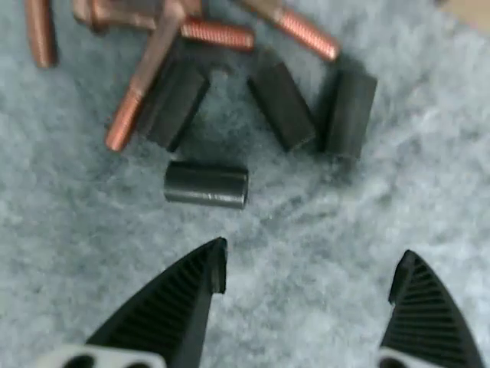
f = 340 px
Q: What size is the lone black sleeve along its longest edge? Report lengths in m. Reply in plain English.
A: 0.035 meters.
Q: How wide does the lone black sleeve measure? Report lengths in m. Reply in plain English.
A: Just about 0.018 meters.
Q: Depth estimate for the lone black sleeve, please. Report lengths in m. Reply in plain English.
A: It's about 0.143 meters away.
